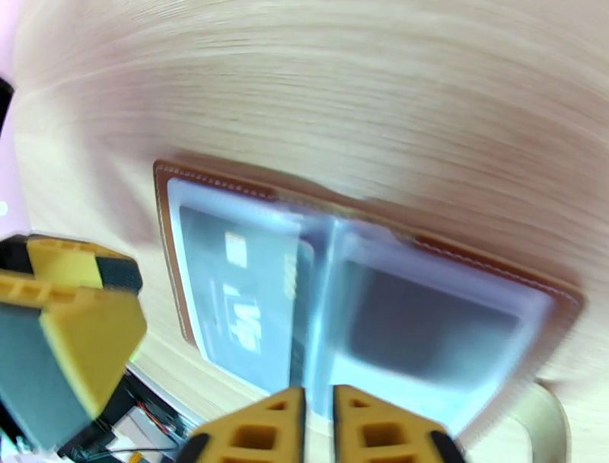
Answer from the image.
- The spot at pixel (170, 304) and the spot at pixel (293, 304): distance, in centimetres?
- 9.9 centimetres
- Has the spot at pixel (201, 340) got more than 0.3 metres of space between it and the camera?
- no
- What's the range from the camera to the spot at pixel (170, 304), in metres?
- 0.166 metres
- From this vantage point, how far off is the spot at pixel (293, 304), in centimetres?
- 10.4 centimetres
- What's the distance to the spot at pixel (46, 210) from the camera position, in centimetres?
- 24.5 centimetres
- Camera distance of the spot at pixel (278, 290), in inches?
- 4.1 inches
